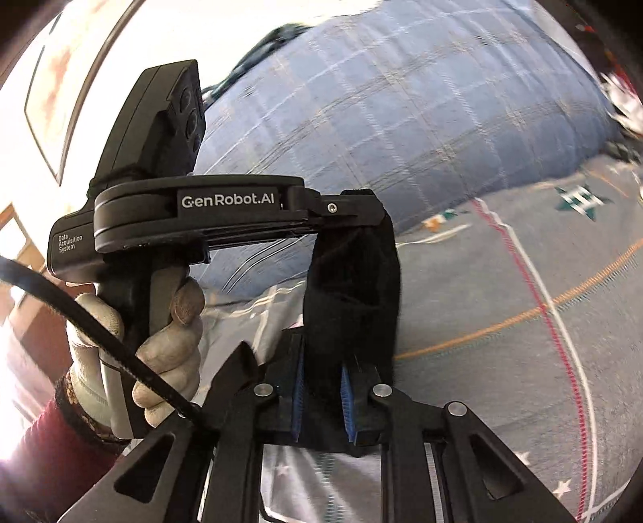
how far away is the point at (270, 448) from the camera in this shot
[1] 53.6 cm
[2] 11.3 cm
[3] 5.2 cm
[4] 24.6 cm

4

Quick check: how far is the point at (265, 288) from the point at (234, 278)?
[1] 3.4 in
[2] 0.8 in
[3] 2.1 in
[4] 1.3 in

1

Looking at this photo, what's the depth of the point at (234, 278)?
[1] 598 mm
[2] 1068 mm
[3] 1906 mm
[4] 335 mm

1

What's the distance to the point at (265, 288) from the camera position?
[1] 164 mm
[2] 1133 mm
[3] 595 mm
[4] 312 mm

3

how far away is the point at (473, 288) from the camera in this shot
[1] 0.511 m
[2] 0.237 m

2

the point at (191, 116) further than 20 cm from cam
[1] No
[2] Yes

1

